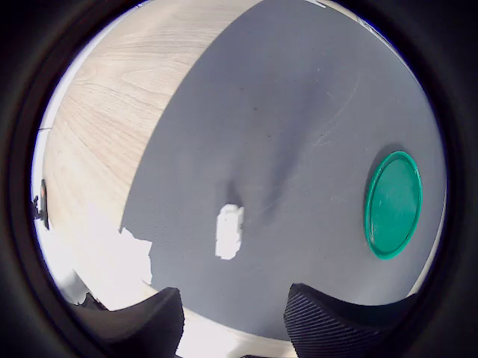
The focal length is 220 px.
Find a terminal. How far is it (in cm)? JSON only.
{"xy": [229, 232], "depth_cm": 12.5}
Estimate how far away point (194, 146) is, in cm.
12.8
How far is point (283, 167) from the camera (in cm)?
12.4
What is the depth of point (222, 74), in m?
0.124
